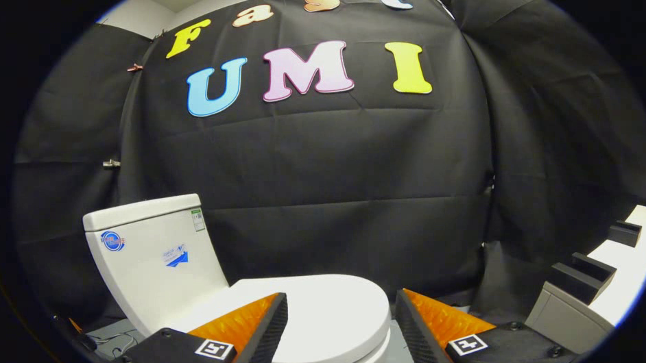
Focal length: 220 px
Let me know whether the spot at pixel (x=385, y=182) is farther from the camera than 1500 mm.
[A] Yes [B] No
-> B
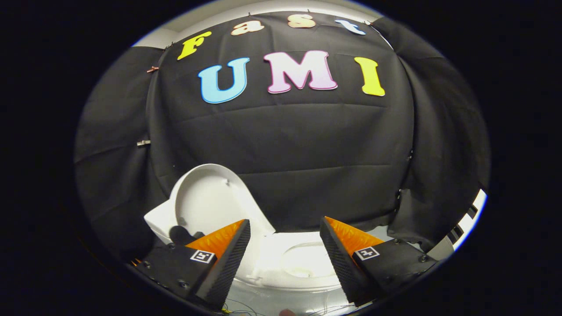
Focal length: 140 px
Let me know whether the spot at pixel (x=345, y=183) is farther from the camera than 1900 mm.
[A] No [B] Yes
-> A
